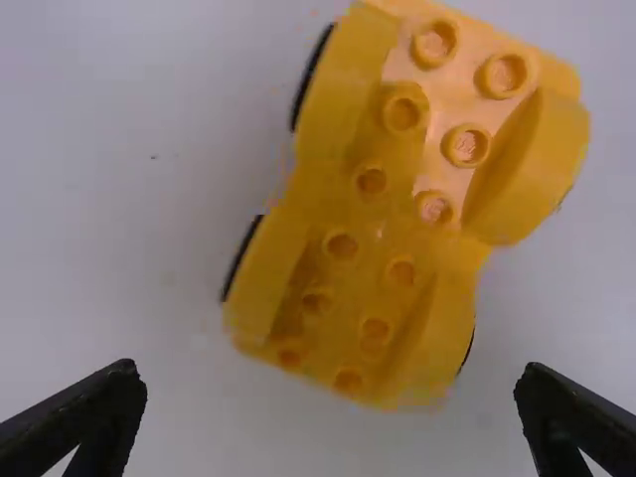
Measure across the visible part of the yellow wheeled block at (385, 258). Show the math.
Actual span ≈ 8.4 cm
Edge pixels: (330, 387), (486, 25)
Apparent span = √((486 − 330)² + (387 − 25)²) = 394 px
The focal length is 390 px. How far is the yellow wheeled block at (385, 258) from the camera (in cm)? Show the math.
Distance from the camera = focal length × actual span ÷ apparent span = 390 × 8.4 ÷ 394 = 8.3 cm
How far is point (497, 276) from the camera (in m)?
0.109
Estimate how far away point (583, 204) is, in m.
0.103
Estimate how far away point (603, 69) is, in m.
0.094
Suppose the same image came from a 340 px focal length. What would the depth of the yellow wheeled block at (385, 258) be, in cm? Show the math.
Distance from the camera = focal length × actual span ÷ apparent span = 340 × 8.4 ÷ 394 = 7.2 cm
